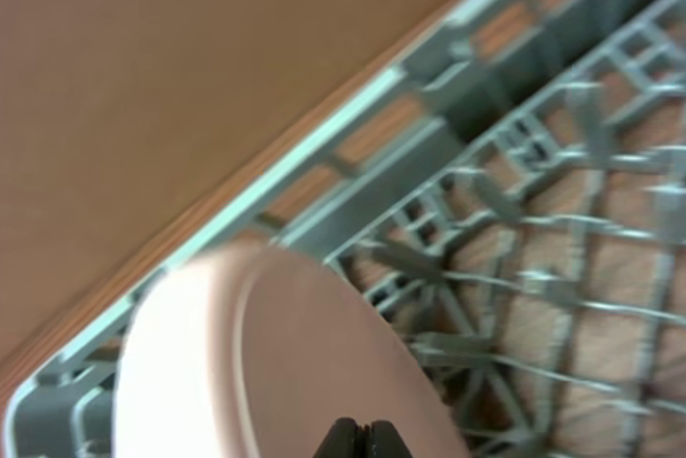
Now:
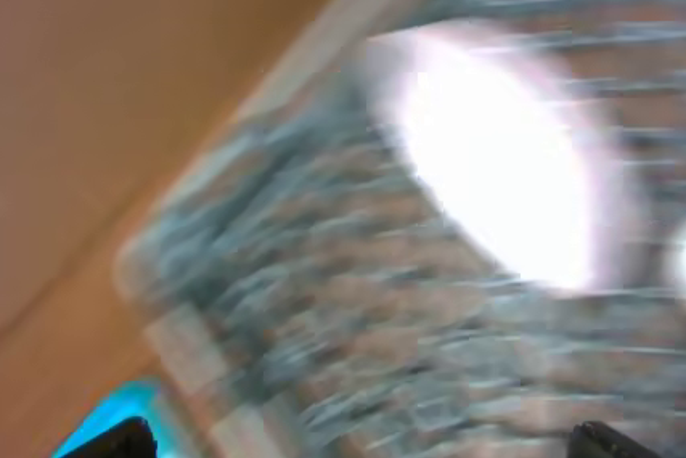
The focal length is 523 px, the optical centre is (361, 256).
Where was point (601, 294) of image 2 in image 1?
out of view
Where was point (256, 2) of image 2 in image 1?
[188, 112]
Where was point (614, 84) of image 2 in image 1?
[666, 311]
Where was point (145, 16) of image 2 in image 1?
[24, 131]
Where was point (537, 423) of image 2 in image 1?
out of view
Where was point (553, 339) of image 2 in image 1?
out of view
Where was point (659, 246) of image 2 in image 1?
out of view
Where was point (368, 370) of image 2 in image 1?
out of view
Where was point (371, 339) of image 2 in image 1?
out of view
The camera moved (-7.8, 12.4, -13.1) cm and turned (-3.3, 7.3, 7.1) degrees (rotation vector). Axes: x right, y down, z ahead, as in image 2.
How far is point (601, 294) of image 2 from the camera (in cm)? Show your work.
Match in image 1: out of view, so can't triangulate
Depth by eye ~ 37.6 cm
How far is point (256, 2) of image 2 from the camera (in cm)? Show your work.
Match in image 1: (188, 112)
Lens distortion: small
With the camera's turn undone = (188, 112) rotated by (3.3, -7.3, -7.1) degrees = (87, 99)
Parallax in x = 87 - 256 = -169 px
Pixels from centre = 87 - 361 = -274 px
Depth = (focal length * move right - pixels from centre * move ahead) / parallax = (523 * (-7.8) - (-274) * (-13.1)) / (-169) = (-4079.4 - 3589.4) / (-169) = -7668.8 / (-169) = 45.4 cm
